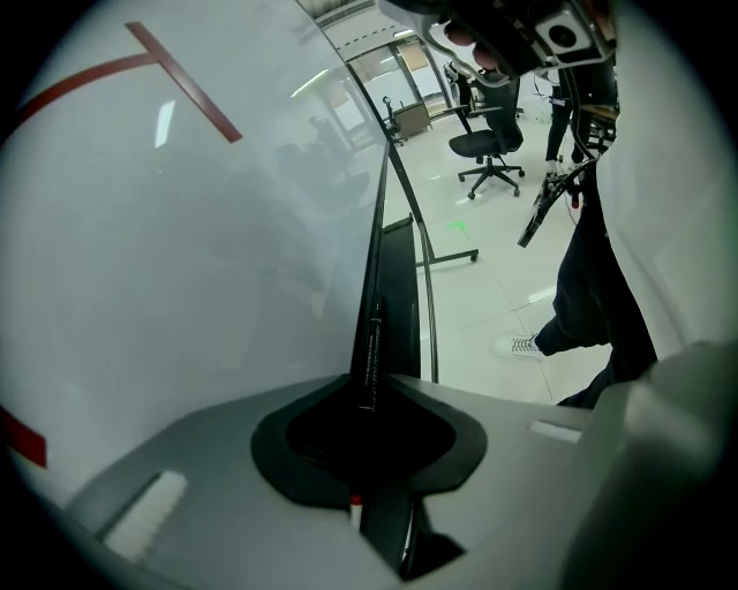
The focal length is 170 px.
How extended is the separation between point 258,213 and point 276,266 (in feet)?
0.09

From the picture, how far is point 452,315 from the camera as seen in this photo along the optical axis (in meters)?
0.93

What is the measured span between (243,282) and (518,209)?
1739 mm

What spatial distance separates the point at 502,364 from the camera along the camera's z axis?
0.66m

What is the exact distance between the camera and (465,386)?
0.70 m

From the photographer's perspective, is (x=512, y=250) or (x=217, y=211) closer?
(x=217, y=211)

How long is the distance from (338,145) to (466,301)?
3.253ft

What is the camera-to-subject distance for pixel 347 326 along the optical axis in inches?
4.86

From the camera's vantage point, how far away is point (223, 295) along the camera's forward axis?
0.06 m

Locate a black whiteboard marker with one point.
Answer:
(369, 347)

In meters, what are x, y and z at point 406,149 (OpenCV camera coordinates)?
(0.814, -3.160, 3.172)

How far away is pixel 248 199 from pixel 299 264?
0.141 feet

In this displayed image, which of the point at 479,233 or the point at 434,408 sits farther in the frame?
the point at 479,233

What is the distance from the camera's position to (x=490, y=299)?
85.7cm

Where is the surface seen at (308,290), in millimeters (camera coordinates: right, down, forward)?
(-35, 0, 97)

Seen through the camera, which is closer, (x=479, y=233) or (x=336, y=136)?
(x=336, y=136)

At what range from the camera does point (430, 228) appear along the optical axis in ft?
4.68

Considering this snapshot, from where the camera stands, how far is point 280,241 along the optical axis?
3.33 inches

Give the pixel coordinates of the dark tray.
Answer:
[405, 310]
